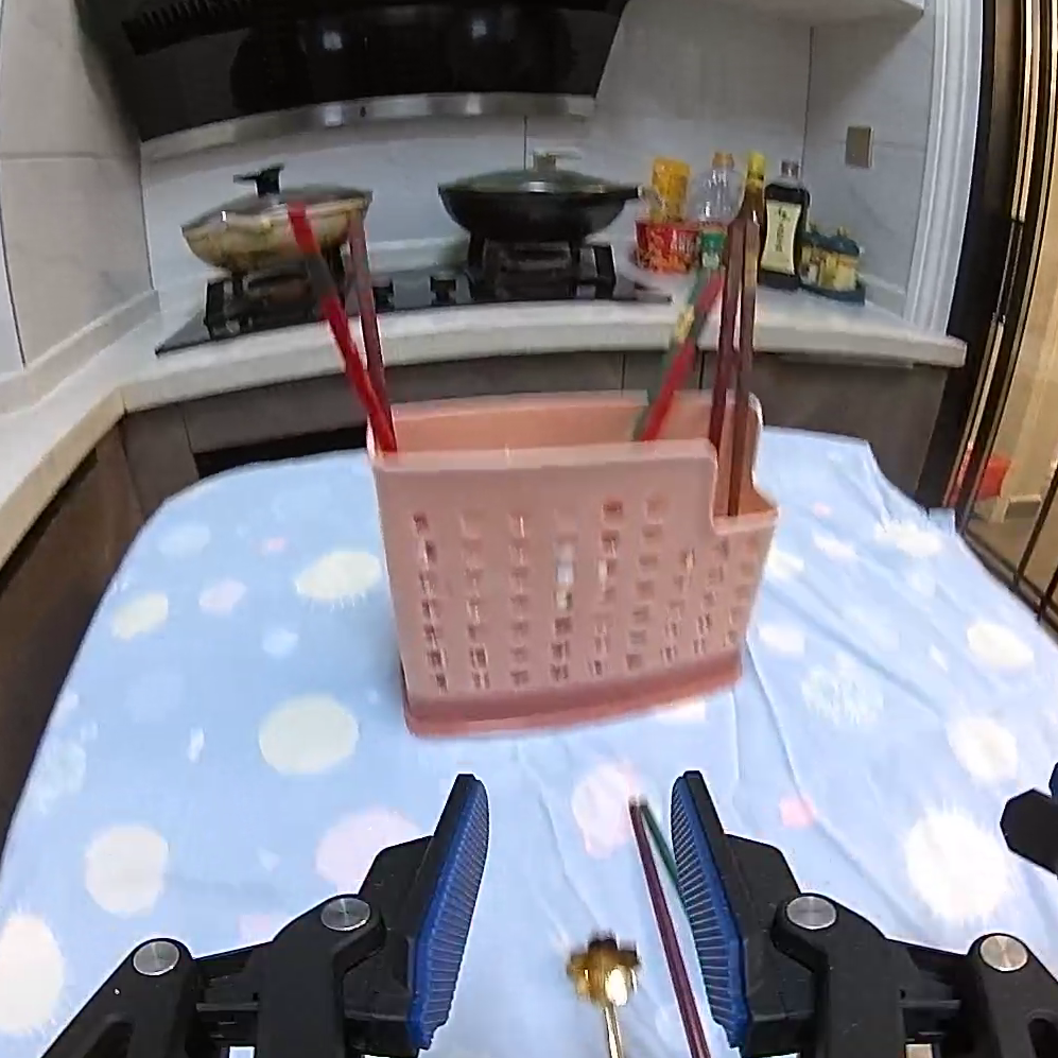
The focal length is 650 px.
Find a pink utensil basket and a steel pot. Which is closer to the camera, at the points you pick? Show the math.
Pink utensil basket: pixel (566, 569), depth ≈ 27.5 cm
Steel pot: pixel (247, 233), depth ≈ 73.2 cm
Comparison: 27.5 < 73.2
Answer: pink utensil basket
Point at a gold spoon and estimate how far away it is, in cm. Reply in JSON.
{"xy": [602, 971], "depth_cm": 21.9}
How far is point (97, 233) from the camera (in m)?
0.727
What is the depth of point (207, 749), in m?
0.296
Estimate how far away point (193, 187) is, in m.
0.915
